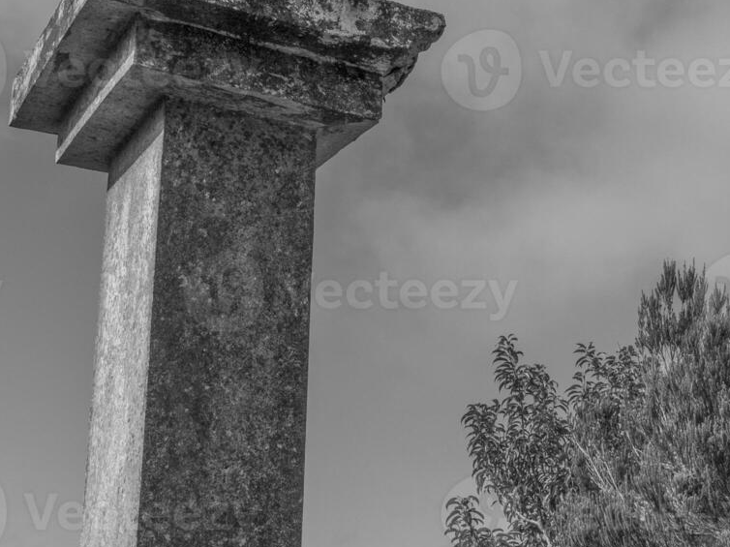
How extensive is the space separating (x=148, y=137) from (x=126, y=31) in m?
0.26

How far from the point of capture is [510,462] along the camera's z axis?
10433mm

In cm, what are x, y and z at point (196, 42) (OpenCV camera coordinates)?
(-40, -56, 276)

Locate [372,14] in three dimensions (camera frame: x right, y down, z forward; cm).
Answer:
(2, -66, 287)

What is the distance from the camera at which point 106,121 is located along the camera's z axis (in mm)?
3015

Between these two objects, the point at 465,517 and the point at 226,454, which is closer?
the point at 226,454

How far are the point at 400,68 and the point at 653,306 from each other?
761 centimetres

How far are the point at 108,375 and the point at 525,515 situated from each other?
791 cm

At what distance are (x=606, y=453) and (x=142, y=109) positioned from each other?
25.5 feet

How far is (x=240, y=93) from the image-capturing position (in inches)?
109

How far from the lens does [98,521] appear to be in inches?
111

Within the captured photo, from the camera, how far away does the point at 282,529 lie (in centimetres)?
262

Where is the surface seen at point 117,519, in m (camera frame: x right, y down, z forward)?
(-0.58, 0.58, 2.64)

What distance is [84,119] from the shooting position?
119 inches

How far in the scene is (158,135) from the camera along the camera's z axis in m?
2.81

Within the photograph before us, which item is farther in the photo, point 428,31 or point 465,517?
point 465,517

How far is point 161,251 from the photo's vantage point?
8.79ft

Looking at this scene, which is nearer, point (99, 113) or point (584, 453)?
point (99, 113)

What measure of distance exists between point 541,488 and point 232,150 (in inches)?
317

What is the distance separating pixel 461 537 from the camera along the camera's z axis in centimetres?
984

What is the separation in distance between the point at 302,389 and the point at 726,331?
25.3 feet
